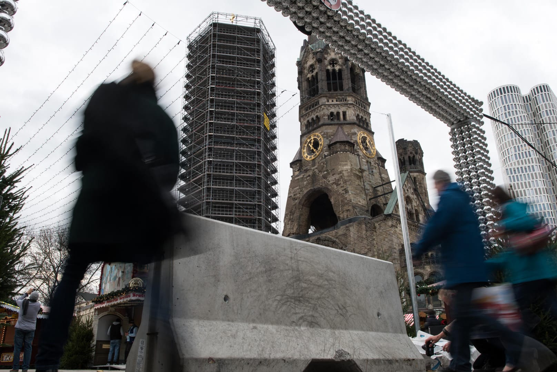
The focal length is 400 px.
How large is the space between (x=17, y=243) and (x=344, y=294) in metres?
9.87

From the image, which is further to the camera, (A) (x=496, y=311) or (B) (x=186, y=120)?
(B) (x=186, y=120)

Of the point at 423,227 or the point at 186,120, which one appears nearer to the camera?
the point at 423,227

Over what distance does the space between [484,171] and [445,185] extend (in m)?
11.1

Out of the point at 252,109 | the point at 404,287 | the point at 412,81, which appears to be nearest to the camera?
the point at 412,81

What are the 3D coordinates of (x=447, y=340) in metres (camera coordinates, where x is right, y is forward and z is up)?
(2.26, 5.30, -2.07)

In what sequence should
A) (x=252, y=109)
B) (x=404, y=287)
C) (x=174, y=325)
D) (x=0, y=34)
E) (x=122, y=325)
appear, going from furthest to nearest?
(x=252, y=109), (x=404, y=287), (x=122, y=325), (x=0, y=34), (x=174, y=325)

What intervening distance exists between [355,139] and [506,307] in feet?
106

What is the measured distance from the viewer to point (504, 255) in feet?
11.3

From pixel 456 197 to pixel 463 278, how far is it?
0.59 metres

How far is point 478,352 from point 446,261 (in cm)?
267

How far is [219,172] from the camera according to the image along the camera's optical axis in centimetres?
2970

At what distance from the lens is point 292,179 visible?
3512cm

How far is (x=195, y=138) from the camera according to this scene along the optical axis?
103 ft

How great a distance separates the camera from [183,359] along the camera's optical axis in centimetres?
226

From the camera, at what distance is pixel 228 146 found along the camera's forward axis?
101 feet

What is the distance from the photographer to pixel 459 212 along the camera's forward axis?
2732 millimetres

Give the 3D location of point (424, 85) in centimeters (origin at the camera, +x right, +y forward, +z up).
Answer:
(431, 1170, 297)

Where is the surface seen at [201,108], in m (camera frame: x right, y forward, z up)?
(-6.28, 32.34, 6.28)

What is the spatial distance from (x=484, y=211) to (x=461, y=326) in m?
11.5

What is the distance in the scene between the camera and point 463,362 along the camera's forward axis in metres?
2.42

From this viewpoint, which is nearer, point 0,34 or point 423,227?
point 423,227

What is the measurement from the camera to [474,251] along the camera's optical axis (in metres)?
2.63
